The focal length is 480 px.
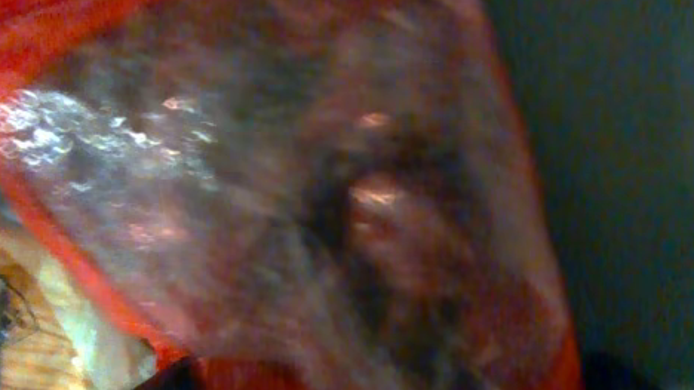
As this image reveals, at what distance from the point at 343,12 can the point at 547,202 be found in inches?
2.26

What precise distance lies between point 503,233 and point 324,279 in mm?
37

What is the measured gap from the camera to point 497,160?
9.9 centimetres

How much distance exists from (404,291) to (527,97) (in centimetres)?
4.7

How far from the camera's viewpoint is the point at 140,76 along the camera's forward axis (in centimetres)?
9.7

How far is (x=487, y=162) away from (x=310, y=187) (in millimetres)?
37

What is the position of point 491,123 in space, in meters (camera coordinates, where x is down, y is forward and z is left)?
(-0.015, 0.100, -0.031)

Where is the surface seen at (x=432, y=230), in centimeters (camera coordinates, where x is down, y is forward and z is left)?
(0.7, 9.5, -1.7)

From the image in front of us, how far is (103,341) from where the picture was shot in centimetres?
10.9

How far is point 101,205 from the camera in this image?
0.096 metres

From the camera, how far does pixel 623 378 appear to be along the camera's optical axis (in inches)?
3.04

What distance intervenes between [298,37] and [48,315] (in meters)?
0.078

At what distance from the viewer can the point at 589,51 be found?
0.300 ft

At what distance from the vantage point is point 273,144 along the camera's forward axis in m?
0.099

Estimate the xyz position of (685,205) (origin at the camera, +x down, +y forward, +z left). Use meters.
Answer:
(0.002, 0.086, -0.065)

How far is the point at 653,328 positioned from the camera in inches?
3.45

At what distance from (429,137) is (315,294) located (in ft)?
0.129

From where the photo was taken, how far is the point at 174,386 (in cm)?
8.7
